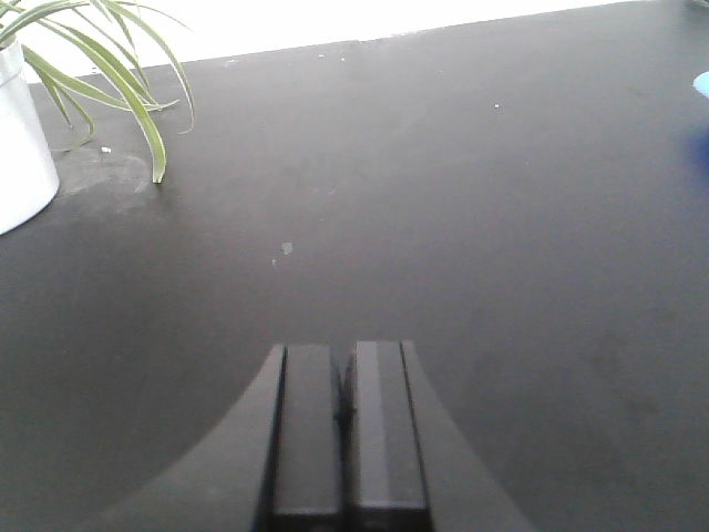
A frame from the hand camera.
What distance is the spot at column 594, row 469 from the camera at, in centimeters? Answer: 22.9
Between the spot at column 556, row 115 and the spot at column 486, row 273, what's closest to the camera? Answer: spot at column 486, row 273
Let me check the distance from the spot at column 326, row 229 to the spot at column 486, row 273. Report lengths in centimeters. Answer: 12.1
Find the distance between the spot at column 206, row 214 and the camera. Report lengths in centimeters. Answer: 43.8
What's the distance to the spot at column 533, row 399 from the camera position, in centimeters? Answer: 26.0
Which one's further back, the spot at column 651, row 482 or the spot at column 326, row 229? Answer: spot at column 326, row 229
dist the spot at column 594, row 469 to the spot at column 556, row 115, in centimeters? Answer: 35.0
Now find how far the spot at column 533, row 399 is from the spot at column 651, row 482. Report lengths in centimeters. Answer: 5.6
